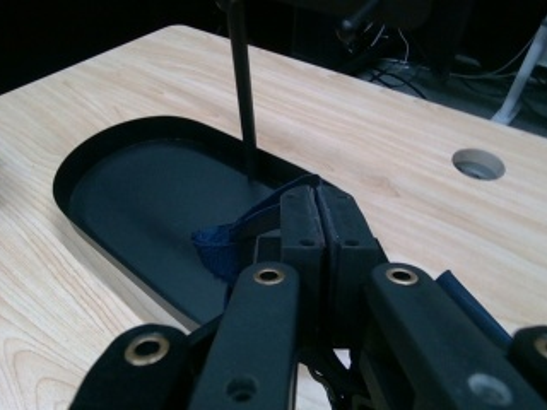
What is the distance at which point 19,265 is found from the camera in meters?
0.30

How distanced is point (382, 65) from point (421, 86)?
249 millimetres

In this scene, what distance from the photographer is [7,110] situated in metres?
0.47

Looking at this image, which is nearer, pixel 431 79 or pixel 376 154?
pixel 376 154

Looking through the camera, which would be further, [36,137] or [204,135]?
[36,137]

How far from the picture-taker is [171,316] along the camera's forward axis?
0.860 ft

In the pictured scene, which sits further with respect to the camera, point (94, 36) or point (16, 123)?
point (94, 36)

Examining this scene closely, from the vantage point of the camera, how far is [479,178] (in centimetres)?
35.4

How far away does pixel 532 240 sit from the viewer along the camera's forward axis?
295mm

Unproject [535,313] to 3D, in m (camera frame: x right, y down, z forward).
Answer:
(0.182, 0.075, 0.251)

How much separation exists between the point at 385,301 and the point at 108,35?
1320 mm

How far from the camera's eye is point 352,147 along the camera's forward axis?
1.274ft

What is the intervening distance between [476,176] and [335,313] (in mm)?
334

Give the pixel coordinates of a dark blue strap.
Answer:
(223, 245)

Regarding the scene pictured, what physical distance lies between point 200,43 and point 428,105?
36.4 cm

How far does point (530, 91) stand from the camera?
66.02 inches

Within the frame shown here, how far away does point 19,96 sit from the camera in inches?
19.49

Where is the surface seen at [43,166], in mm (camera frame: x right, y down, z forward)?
(-239, -40, 390)
